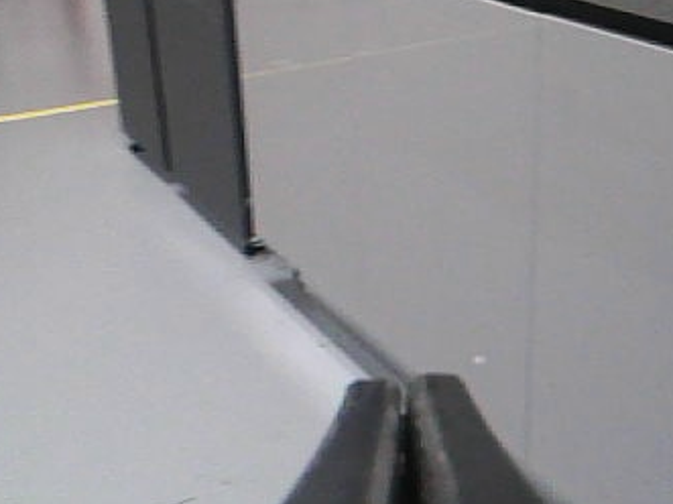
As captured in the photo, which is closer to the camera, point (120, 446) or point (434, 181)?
point (434, 181)

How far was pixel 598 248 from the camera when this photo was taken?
1192 mm

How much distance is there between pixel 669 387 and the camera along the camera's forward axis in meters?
1.15

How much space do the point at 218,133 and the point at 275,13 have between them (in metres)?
0.51

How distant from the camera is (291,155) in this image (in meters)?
1.93

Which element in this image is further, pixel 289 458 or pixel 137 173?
pixel 137 173

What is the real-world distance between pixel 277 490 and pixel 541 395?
45.4 centimetres

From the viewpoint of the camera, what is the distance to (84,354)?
197.1 centimetres

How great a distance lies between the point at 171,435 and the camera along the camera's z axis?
67.79 inches

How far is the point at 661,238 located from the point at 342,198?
2.556 feet

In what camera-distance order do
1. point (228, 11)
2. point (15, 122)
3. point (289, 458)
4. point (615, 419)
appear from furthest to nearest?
point (15, 122)
point (228, 11)
point (289, 458)
point (615, 419)

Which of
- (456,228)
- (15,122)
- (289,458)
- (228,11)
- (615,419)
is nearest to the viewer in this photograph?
(615,419)

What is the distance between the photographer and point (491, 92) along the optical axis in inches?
51.20

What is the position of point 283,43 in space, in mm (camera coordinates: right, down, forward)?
(-97, -382, 1826)

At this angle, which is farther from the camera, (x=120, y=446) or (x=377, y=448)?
(x=120, y=446)

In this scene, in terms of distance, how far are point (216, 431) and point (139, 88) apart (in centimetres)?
131.0

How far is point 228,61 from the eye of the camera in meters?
2.12

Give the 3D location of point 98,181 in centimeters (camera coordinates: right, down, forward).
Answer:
(-64.6, -19.3, 278.1)

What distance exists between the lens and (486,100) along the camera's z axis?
4.316 feet

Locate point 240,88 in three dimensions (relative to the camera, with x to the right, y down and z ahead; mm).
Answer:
(-203, -349, 2137)

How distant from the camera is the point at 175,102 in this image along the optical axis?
2496 mm

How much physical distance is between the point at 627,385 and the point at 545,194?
25.4 cm

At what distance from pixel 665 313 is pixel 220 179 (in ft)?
4.63
